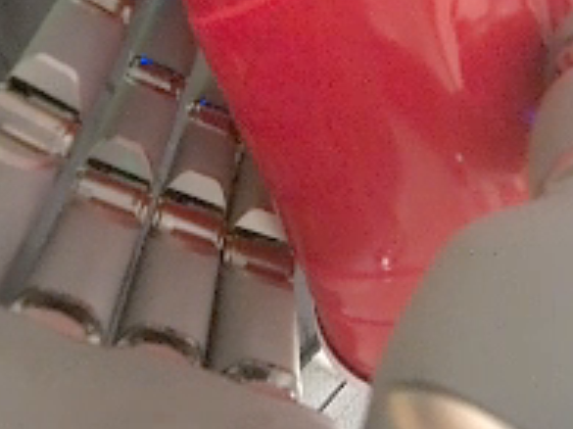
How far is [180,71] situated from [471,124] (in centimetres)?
5.8

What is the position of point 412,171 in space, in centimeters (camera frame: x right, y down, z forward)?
(2.0, -0.7, 10.8)

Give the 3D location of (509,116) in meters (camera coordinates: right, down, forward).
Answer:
(0.035, -0.015, 0.106)

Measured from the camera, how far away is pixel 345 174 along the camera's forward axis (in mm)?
112

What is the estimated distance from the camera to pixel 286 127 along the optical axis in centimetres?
11.2

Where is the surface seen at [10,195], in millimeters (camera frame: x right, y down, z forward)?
(-41, -3, 94)

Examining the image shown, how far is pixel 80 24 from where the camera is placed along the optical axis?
0.366 feet

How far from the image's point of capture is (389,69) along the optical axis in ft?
0.334

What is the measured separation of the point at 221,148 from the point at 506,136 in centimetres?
5.5

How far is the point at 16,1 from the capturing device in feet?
2.228

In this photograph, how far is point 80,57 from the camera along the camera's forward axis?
110 mm

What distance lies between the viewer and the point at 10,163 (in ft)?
0.318

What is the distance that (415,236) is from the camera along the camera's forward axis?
11.4cm

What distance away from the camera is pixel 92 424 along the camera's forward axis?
6.6cm

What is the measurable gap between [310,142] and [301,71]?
0.46 inches
